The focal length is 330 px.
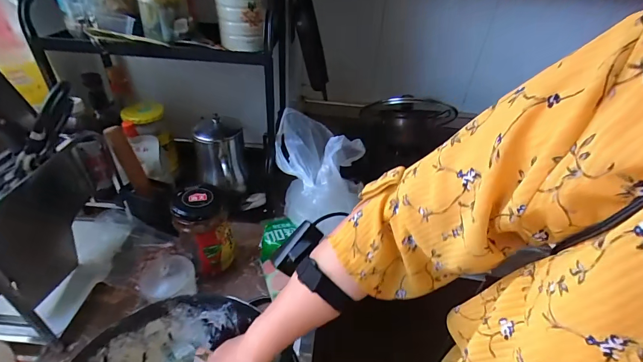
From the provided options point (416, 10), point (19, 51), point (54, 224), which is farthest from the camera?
point (416, 10)

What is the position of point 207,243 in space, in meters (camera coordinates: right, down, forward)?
(-0.184, 0.100, 0.529)

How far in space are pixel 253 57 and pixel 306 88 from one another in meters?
0.538

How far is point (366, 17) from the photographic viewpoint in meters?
0.772

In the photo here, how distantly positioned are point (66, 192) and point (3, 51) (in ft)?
0.971

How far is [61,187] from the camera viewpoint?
0.548m

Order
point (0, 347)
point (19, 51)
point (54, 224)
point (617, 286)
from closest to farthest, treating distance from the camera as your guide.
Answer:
point (617, 286) < point (0, 347) < point (54, 224) < point (19, 51)

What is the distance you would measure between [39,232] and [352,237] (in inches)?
20.24

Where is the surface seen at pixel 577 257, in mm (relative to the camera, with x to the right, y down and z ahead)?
(136, 41, 175)

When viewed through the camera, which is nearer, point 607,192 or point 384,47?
point 607,192

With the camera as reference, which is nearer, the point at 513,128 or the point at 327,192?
the point at 513,128

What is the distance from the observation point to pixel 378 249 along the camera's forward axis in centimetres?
32.6

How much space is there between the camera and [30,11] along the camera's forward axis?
52.5 centimetres

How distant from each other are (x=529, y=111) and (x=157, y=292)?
52.5 cm

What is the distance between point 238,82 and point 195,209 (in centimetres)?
25.5

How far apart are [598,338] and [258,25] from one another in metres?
0.591

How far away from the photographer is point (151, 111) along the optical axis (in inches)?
25.65

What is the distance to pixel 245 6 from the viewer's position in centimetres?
53.9

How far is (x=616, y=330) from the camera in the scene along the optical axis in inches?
6.44

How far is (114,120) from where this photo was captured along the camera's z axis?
2.172 feet

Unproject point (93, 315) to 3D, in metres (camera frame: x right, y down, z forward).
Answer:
(-0.365, 0.214, 0.527)

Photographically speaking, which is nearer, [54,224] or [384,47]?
[54,224]

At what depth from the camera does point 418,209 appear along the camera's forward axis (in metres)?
0.290
